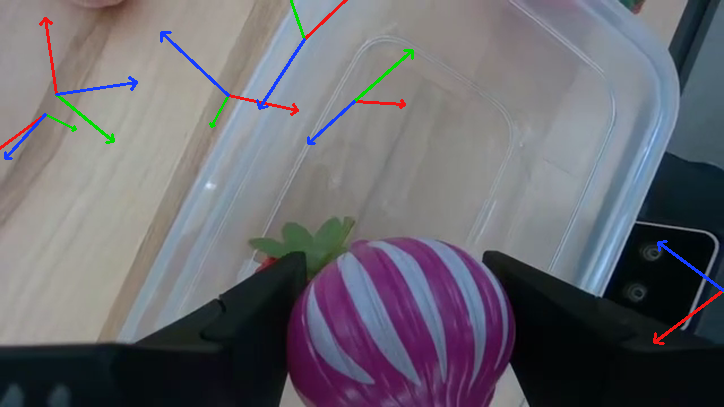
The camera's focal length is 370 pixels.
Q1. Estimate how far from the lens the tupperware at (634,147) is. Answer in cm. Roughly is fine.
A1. 18 centimetres

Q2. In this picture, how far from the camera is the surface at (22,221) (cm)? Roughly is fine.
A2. 12 centimetres

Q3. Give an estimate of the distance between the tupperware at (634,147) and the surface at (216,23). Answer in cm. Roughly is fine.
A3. 20 centimetres

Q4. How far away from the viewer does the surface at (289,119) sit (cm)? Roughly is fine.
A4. 14 centimetres

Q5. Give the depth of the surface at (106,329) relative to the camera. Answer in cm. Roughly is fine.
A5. 13 centimetres

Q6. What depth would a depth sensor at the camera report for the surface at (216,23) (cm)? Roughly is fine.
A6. 13 centimetres

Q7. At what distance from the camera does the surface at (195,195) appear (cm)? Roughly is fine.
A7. 14 centimetres

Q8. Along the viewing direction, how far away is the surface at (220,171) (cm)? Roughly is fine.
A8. 14 centimetres

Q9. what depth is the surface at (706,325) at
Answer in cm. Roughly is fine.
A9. 13 centimetres

